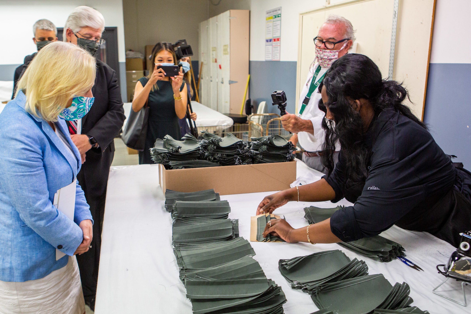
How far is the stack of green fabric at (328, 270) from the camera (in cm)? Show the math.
Edges: (284, 277), (365, 262)
Actual span ≈ 26.7 cm
Span in the image = √((365 − 284)² + (277 − 262)²) = 82 px
Focal length ≈ 350 px
Distance from the camera = focal length × actual span / span in the image = 350 × 26.7 / 82 = 114.0 cm
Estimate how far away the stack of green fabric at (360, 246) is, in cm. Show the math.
Edges: (310, 206), (391, 260)
Actual span ≈ 35.3 cm
Span in the image = √((391 − 310)² + (260 − 206)²) = 97 px
Distance from the camera = focal length × actual span / span in the image = 350 × 35.3 / 97 = 127.4 cm
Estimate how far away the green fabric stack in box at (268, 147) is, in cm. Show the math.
Edges: (250, 149), (293, 146)
Actual span ≈ 23.9 cm
Span in the image = √((293 − 250)² + (149 − 146)²) = 43 px
Distance from the camera = focal length × actual span / span in the image = 350 × 23.9 / 43 = 194.5 cm
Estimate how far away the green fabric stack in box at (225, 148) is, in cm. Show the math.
Edges: (203, 147), (251, 152)
Actual span ≈ 25.7 cm
Span in the image = √((251 − 203)² + (152 − 147)²) = 48 px
Distance from the camera = focal length × actual span / span in the image = 350 × 25.7 / 48 = 187.4 cm
